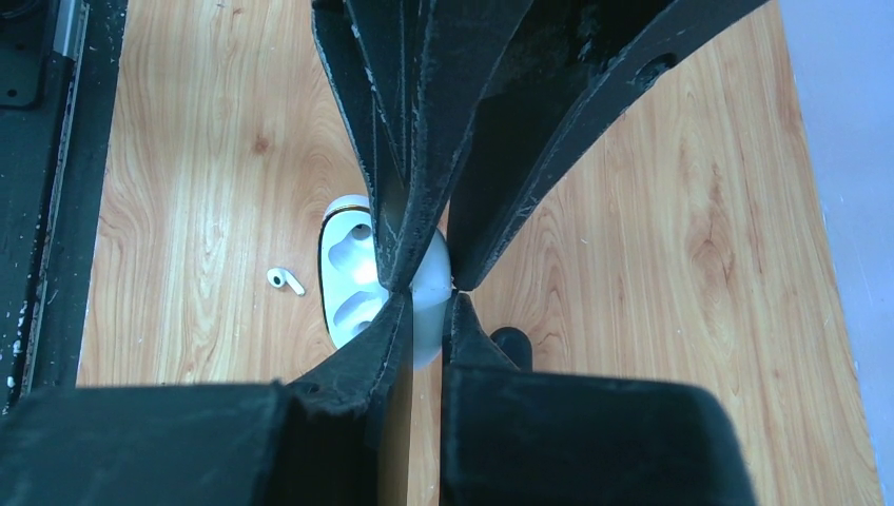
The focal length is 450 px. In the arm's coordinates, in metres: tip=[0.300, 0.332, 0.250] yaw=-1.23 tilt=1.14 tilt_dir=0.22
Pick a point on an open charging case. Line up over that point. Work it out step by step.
Open charging case: pixel (353, 276)
Going straight down, the gripper lands at: (364, 339)
Error right in the picture: about -0.024 m
Error up in the picture: about 0.008 m
Picture right, in the arm's axes = (cos(yaw), sin(yaw)) = (cos(-1.23), sin(-1.23)) = (0.334, -0.942)
Picture up, in the arm's axes = (-sin(yaw), cos(yaw)) = (0.942, 0.334)
Move = error right * picture right + error up * picture up = -0.024 * (0.334, -0.942) + 0.008 * (0.942, 0.334) = (0.000, 0.025) m
Target = tip + move = (0.300, 0.332) + (0.000, 0.025) = (0.300, 0.357) m
Distance to move = sqrt(0.000^2 + 0.025^2) = 0.025 m
Lined up to begin with (within 0.02 m)? 0.025 >= 0.02, so no
